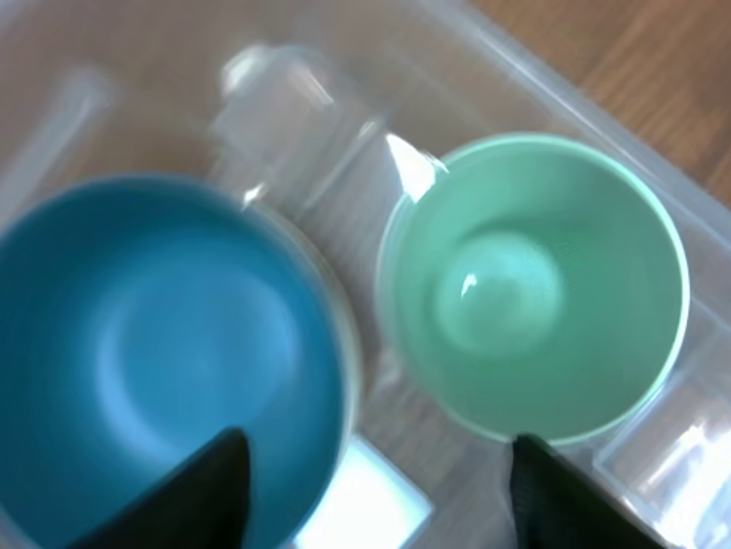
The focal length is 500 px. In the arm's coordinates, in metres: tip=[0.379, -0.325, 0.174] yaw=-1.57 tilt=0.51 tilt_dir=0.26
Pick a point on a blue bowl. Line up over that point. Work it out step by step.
Blue bowl: pixel (150, 322)
Spot straight below the gripper: (428, 349)
Error right in the picture ≈ -0.142 m
Error up in the picture ≈ 0.015 m
Picture right, in the arm's axes = (cos(yaw), sin(yaw)) = (cos(-1.57), sin(-1.57)) = (0.001, -1.000)
Picture up, in the arm's axes = (-sin(yaw), cos(yaw)) = (1.000, 0.001)
Move = error right × picture right + error up × picture up = -0.142 × (0.001, -1.000) + 0.015 × (1.000, 0.001) = (0.015, 0.142) m
Target = tip + move = (0.379, -0.325) + (0.015, 0.142) = (0.394, -0.183) m
Length of the move = √(0.015² + 0.142²) = 0.143 m
Lined up to begin with (within 0.02 m)? 0.143 ≥ 0.02, so no
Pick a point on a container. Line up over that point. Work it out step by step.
Container: pixel (299, 99)
Spot straight below the gripper: (428, 349)
Error right in the picture ≈ -0.074 m
Error up in the picture ≈ 0.141 m
Picture right, in the arm's axes = (cos(yaw), sin(yaw)) = (cos(-1.57), sin(-1.57)) = (0.001, -1.000)
Picture up, in the arm's axes = (-sin(yaw), cos(yaw)) = (1.000, 0.001)
Move = error right × picture right + error up × picture up = -0.074 × (0.001, -1.000) + 0.141 × (1.000, 0.001) = (0.141, 0.074) m
Target = tip + move = (0.379, -0.325) + (0.141, 0.074) = (0.520, -0.251) m
Length of the move = √(0.141² + 0.074²) = 0.159 m
Lined up to begin with (within 0.02 m)? 0.159 ≥ 0.02, so no
